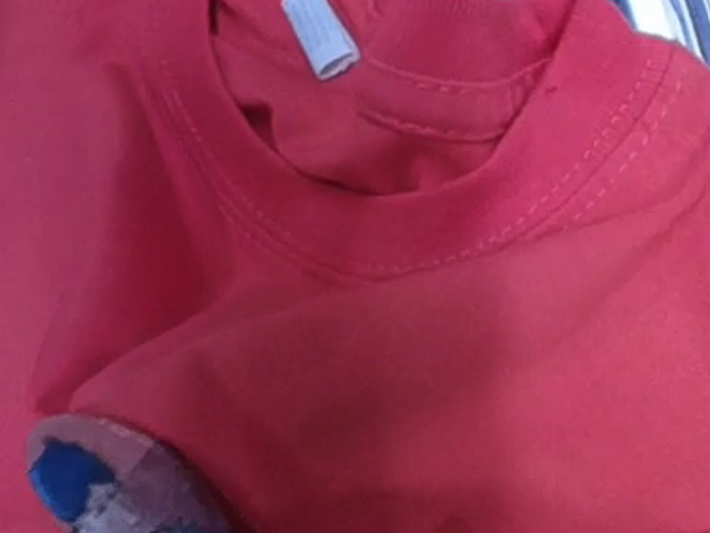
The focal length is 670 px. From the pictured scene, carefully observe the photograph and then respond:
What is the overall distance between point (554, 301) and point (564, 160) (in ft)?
0.086

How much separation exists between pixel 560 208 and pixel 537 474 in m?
0.048

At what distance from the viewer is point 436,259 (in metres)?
0.131

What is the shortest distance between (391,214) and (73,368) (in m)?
0.088

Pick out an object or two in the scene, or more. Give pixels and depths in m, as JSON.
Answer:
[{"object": "red t-shirt", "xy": [450, 372], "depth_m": 0.118}, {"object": "round brooch", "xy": [132, 505], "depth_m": 0.115}]

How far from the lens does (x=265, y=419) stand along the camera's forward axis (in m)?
0.125

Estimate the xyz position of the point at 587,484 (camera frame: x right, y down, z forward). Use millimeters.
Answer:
(40, 37, 107)

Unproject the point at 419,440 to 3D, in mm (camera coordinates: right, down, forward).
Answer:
(12, 31, 118)

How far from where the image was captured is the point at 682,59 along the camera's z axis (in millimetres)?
113

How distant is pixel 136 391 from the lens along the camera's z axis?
0.430ft

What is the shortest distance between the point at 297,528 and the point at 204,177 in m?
0.084

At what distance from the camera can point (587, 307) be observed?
0.115m

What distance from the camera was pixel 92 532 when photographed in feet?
0.372

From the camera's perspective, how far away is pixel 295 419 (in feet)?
0.406

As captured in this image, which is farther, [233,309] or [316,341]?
[233,309]

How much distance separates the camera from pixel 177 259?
0.522 feet

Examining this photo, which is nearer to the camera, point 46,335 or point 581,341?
point 581,341
